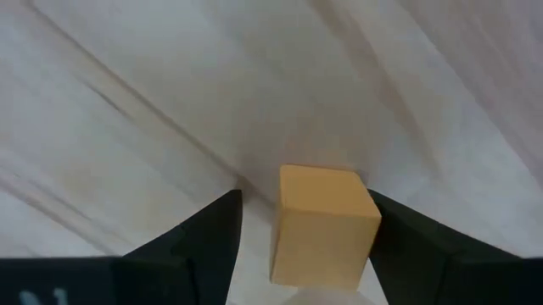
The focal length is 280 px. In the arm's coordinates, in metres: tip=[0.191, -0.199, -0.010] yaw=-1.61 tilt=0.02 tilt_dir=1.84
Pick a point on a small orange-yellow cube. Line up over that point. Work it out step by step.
Small orange-yellow cube: pixel (324, 222)
Spot straight below the gripper: (300, 201)
Error right in the picture ≈ 0.006 m
Error up in the picture ≈ 0.008 m (measured in the arm's xy plane; from this camera angle, the point appears below the landing spot)
Picture right, in the arm's axes = (cos(yaw), sin(yaw)) = (cos(-1.61), sin(-1.61)) = (-0.039, -0.999)
Picture up, in the arm's axes = (-sin(yaw), cos(yaw)) = (0.999, -0.039)
Move = error right * picture right + error up * picture up = 0.006 * (-0.039, -0.999) + 0.008 * (0.999, -0.039) = (0.008, -0.006) m
Target = tip + move = (0.191, -0.199) + (0.008, -0.006) = (0.199, -0.205) m
Length of the move = sqrt(0.008^2 + (-0.006)^2) = 0.010 m
Already lined up (within 0.02 m)? 0.010 < 0.02, so yes
